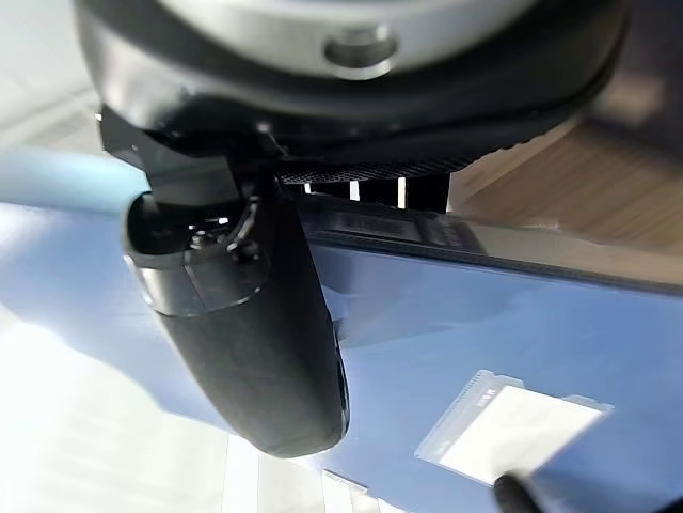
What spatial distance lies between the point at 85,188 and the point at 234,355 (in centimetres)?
9.7

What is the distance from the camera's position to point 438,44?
0.04 meters

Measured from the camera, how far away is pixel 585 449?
144 millimetres

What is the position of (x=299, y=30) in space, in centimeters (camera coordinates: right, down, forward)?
(-0.5, -3.0, 4.2)

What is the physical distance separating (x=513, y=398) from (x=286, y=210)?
0.12 metres

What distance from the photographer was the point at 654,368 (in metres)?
0.11

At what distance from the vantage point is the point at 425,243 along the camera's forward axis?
0.09 meters

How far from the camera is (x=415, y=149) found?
60 millimetres

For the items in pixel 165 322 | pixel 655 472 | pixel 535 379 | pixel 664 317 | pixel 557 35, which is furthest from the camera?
pixel 655 472

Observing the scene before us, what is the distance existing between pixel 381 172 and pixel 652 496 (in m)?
0.24

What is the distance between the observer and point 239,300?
64 millimetres

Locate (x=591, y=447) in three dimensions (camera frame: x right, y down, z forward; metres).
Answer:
(0.110, 0.079, 0.141)

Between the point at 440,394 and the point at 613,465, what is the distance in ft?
0.31

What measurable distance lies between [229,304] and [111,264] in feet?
0.30

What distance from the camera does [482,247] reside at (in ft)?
0.31

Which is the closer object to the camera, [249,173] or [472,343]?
[249,173]

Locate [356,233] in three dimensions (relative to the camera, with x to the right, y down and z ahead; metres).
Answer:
(0.005, -0.010, 0.095)

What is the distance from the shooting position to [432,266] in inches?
3.62

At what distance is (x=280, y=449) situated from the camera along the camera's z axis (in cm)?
9.4

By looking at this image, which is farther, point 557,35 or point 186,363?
point 186,363

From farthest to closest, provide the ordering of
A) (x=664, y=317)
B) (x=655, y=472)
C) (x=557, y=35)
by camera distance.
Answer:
(x=655, y=472) > (x=664, y=317) > (x=557, y=35)

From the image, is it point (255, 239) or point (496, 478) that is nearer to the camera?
point (255, 239)
